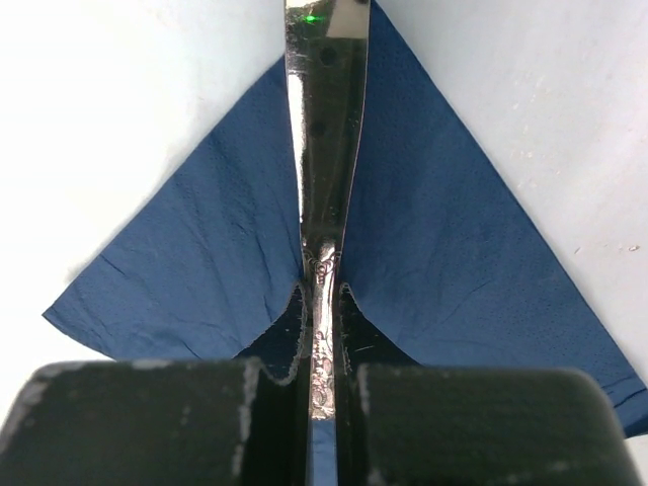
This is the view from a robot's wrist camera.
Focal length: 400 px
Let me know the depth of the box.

Not in view.

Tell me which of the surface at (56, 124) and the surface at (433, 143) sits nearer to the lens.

The surface at (433, 143).

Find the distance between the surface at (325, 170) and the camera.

Approx. 11.2 centimetres.

